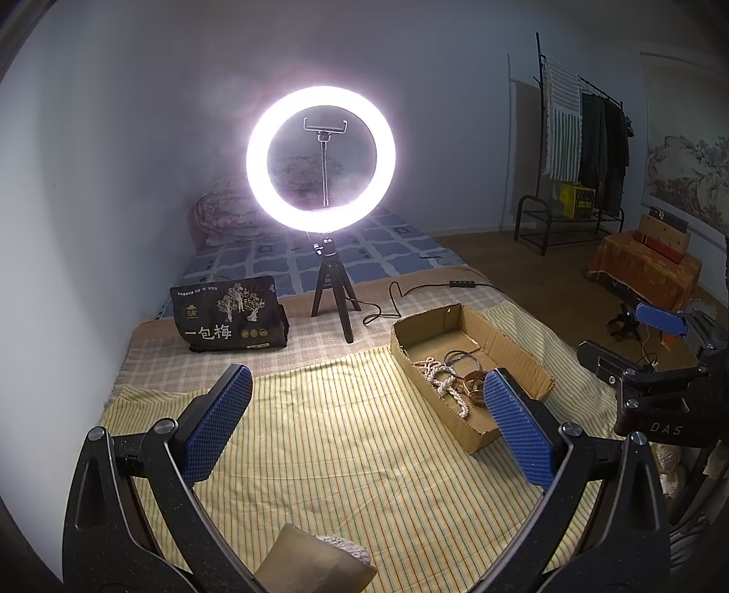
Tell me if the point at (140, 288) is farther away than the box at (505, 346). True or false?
True.
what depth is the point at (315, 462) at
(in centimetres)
32.2 cm.
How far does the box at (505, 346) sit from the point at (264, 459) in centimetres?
42.7 cm.
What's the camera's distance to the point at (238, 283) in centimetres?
49.0 cm.
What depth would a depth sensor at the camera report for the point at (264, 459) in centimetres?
32.3 cm.
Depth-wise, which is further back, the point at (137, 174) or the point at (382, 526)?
The point at (137, 174).
